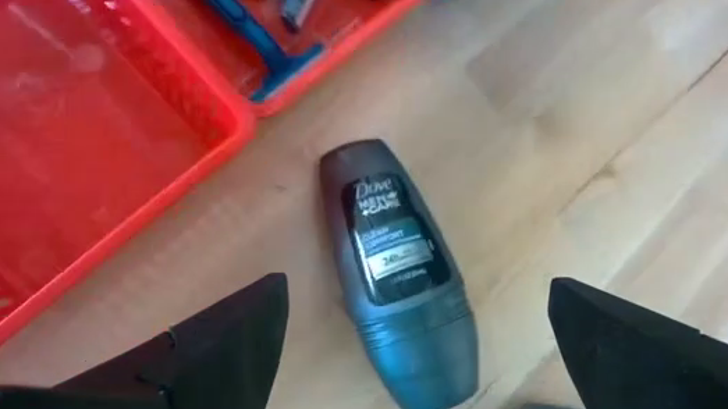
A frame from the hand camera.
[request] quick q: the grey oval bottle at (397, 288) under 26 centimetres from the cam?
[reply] yes
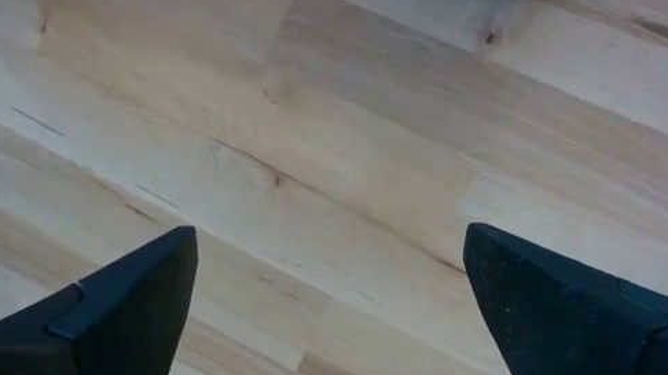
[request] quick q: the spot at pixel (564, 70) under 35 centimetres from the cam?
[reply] yes
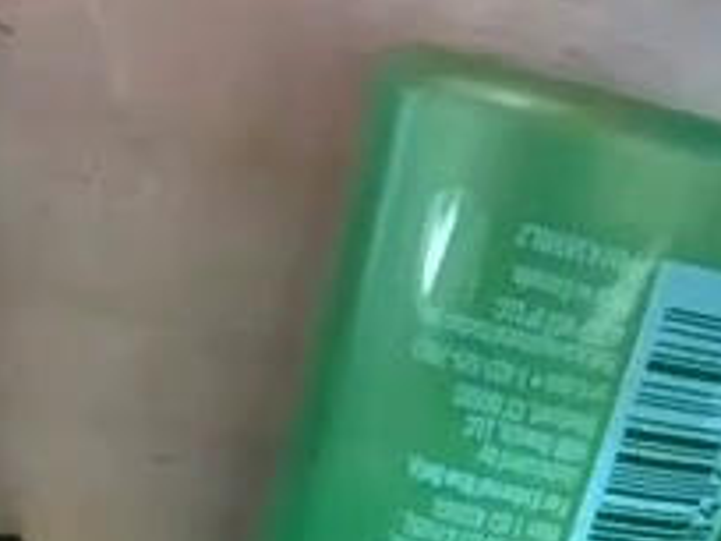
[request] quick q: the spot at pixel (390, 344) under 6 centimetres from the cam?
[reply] no
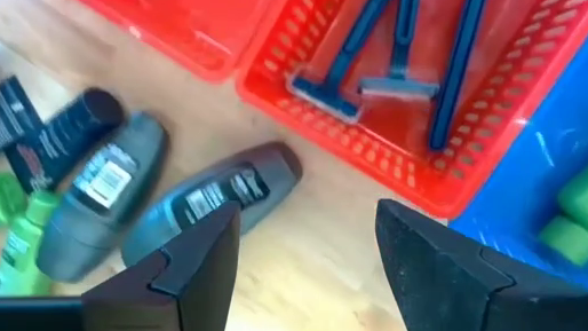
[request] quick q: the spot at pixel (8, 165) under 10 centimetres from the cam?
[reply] no
